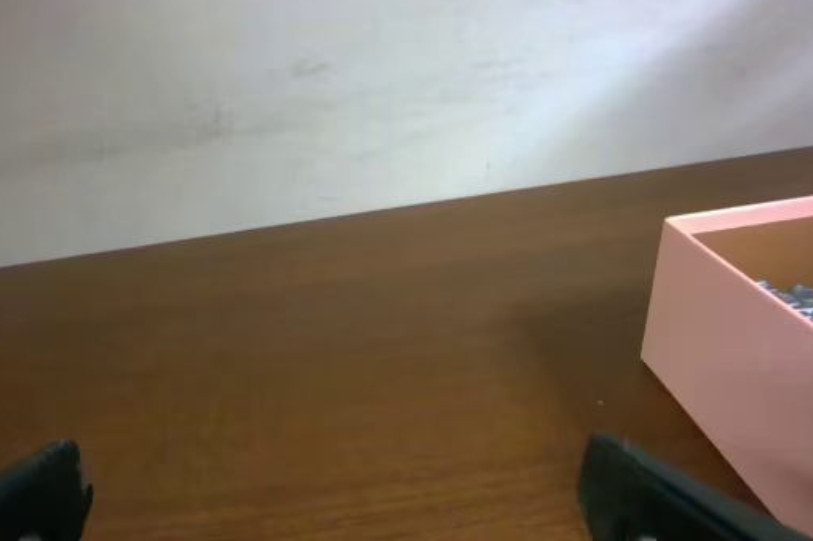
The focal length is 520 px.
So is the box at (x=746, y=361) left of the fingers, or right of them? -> Right.
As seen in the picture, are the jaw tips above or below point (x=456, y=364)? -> Below.
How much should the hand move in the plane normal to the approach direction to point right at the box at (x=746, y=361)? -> 18.8 centimetres right, then 6.5 centimetres down.
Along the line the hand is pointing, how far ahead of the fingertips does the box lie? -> 12.6 centimetres.
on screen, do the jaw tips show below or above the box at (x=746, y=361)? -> Below.
